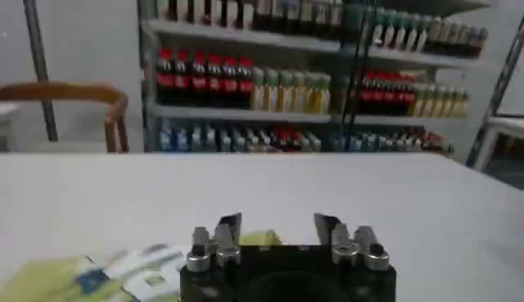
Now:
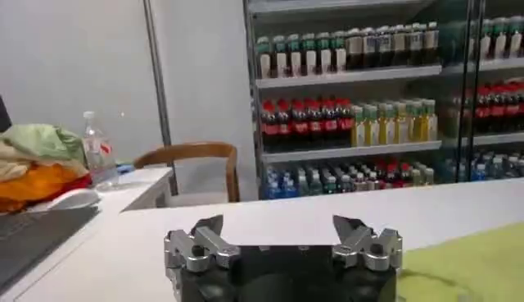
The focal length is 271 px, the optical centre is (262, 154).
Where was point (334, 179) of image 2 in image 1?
[229, 140]
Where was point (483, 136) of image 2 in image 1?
[363, 116]
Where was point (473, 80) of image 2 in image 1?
[362, 64]
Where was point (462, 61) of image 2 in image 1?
[355, 45]
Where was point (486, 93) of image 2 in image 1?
[372, 78]
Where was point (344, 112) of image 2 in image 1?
[245, 73]
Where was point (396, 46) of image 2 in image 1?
[303, 15]
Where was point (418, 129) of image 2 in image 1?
[313, 102]
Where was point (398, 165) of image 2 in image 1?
[291, 133]
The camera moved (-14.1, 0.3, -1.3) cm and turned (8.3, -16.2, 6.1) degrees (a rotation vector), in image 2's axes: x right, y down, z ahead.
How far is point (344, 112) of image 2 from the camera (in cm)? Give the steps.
Same point in image 1: (245, 73)
Lens distortion: small
With the camera's turn undone = (245, 73) rotated by (-8.3, 16.2, -6.1) degrees = (315, 111)
Shift in x = 315 - 344 = -29 px
Pixels from centre = 315 - 262 = 53 px
Depth = (focal length × move right - pixels from centre × move ahead) / shift = (271 × (-14.1) - 53 × (-1.3)) / (-29) = (-3821.1 - (-68.9)) / (-29) = -3752.2 / (-29) = 129.4 cm
